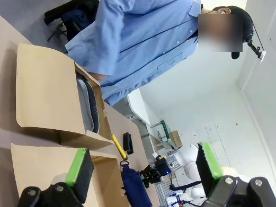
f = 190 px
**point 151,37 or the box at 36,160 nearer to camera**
the box at 36,160

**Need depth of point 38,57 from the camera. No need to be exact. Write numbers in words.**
forty-three centimetres

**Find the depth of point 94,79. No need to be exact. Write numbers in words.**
sixty-eight centimetres

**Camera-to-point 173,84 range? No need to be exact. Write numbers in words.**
three hundred seventy-nine centimetres

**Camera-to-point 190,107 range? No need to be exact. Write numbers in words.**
four hundred twelve centimetres

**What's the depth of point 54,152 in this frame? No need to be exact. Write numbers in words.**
thirty-six centimetres

